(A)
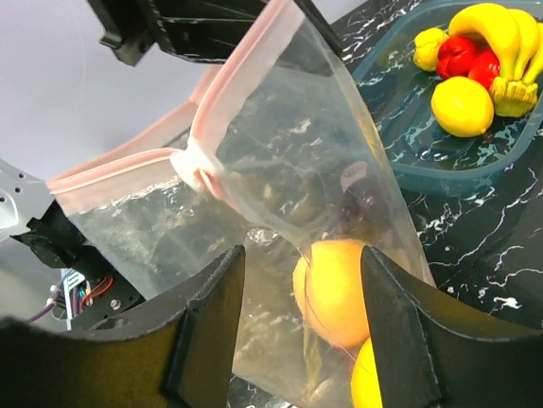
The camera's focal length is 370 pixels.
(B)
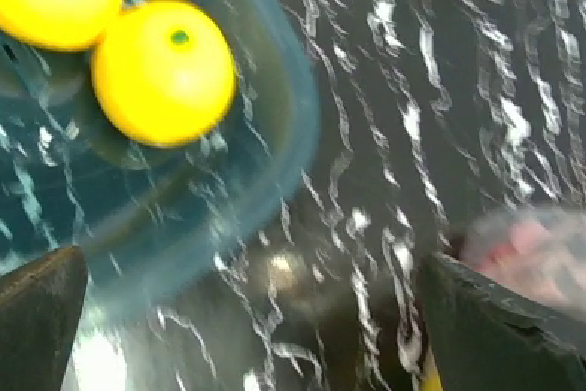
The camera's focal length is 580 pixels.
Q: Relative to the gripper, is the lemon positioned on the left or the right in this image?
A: left
